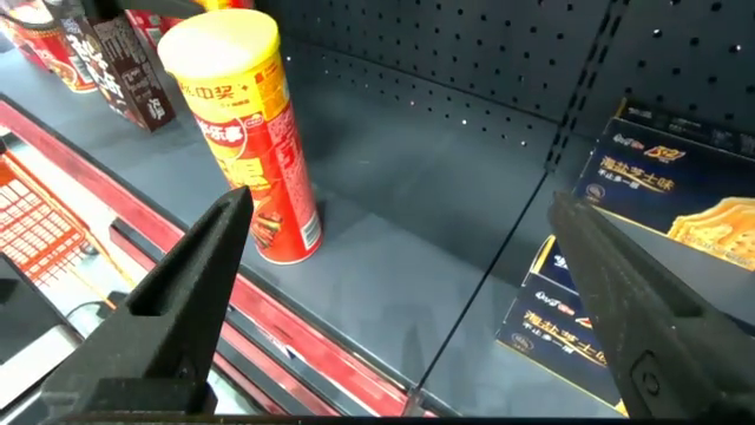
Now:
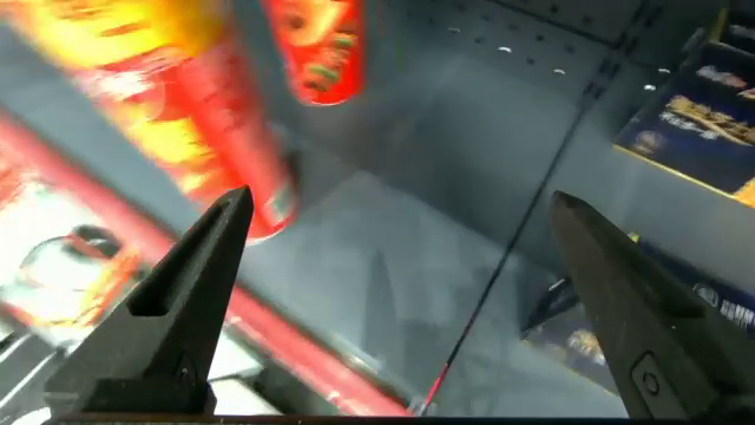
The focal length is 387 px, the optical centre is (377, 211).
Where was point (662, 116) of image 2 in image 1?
[600, 172]
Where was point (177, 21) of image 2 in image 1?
[264, 100]
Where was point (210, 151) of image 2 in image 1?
[266, 183]
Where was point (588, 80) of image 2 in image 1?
[548, 149]
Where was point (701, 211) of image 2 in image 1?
[645, 247]
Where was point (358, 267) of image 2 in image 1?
[366, 284]
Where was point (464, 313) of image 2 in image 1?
[450, 319]
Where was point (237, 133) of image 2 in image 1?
[286, 171]
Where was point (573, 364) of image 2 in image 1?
[536, 355]
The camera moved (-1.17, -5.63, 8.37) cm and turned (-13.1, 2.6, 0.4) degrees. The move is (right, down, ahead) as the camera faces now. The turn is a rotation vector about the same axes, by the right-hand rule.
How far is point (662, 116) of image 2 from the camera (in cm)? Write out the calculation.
In image 1: (600, 172)
Lens distortion: small
Without the rotation = (600, 172) rotated by (13.1, -2.6, -0.4) degrees = (587, 79)
Disparity in x = 587 - 662 = -75 px
Pixels from centre = 587 - 377 = 210 px
Depth = (focal length * move right - pixels from centre * move ahead) / disparity = (387 * (-1.17) - 210 * 8.37) / (-75) = (-452.79 - 1757.7) / (-75) = -2210.49 / (-75) = 29.5 cm
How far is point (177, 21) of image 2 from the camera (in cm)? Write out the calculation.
In image 1: (264, 100)
Lens distortion: small
Without the rotation = (264, 100) rotated by (13.1, -2.6, -0.4) degrees = (231, -6)
Disparity in x = 231 - 177 = 54 px
Pixels from centre = 231 - 377 = -146 px
Depth = (focal length * move right - pixels from centre * move ahead) / disparity = (387 * (-1.17) - (-146) * 8.37) / 54 = (-452.79 - (-1222.02)) / 54 = 769.23 / 54 = 14.2 cm
